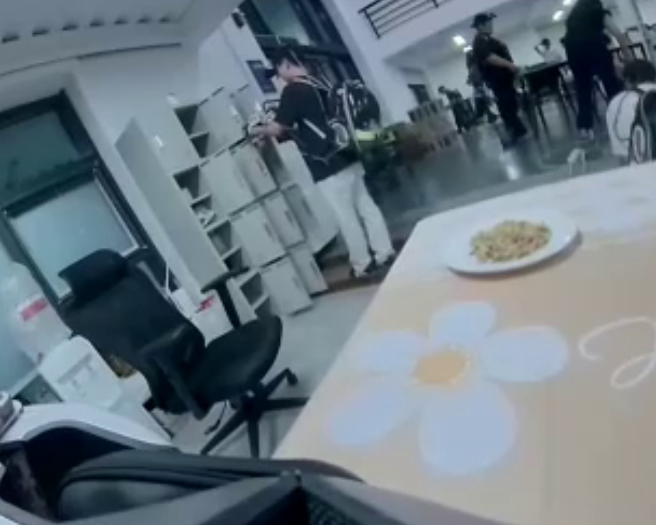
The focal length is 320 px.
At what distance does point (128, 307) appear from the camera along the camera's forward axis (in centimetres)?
126.2

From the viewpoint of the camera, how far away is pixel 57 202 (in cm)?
201.2

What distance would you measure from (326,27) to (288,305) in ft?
14.89

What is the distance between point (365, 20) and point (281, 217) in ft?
13.09

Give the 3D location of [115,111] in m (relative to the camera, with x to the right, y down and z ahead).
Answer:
(-1.595, -1.219, 2.169)

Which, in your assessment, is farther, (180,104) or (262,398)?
(180,104)

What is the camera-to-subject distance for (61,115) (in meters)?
2.14

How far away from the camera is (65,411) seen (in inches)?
5.94

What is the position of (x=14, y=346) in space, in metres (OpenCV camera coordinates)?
(-2.085, 0.478, 1.573)

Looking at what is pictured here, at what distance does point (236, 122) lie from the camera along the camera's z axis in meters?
2.31

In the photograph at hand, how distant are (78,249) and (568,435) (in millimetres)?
2797

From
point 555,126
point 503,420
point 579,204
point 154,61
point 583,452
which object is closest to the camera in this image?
point 583,452

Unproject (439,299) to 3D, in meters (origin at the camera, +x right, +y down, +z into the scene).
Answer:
(0.113, 0.035, 0.323)

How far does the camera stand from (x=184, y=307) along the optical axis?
2.27 m

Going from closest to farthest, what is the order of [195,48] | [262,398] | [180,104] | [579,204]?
1. [579,204]
2. [262,398]
3. [180,104]
4. [195,48]

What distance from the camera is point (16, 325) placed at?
3.991ft

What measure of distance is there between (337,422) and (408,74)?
17.918ft

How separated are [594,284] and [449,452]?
0.19 m

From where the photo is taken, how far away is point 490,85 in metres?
3.37

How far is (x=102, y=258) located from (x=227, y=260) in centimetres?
110.4

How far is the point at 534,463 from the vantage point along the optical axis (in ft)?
0.44

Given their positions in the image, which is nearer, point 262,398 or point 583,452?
point 583,452
